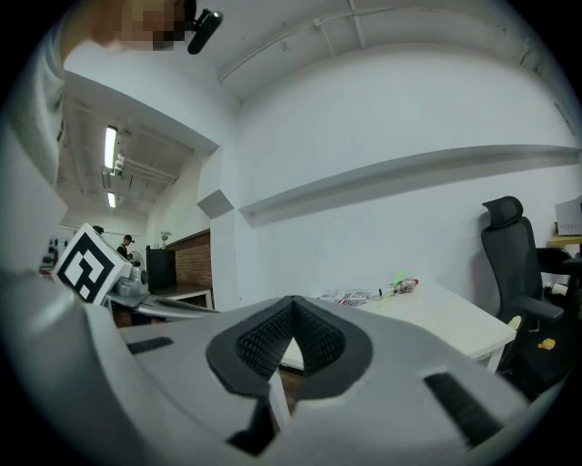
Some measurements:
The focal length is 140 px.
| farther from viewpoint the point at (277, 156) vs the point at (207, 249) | The point at (207, 249) |
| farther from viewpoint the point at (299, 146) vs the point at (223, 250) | The point at (223, 250) |
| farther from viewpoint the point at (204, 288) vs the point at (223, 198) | The point at (204, 288) |
